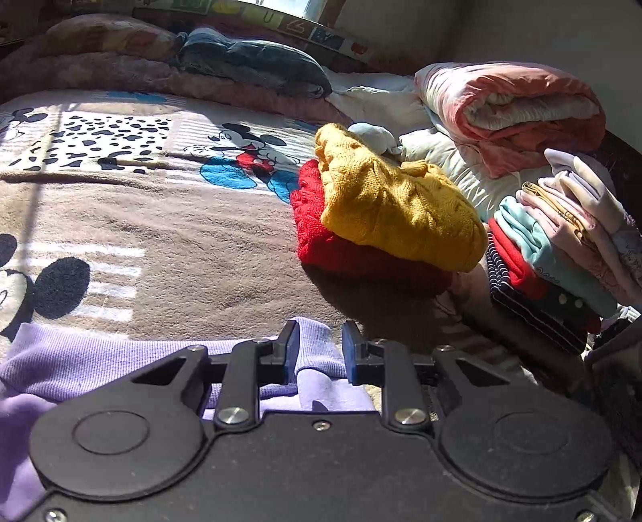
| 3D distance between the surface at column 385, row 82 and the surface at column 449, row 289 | 1.104 meters |
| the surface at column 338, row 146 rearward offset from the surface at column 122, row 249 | 0.056 meters |
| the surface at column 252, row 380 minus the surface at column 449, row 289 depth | -0.297 meters |
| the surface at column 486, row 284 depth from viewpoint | 0.343 meters |
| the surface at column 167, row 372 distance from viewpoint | 0.077 meters |
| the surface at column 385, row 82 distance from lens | 1.118 meters |
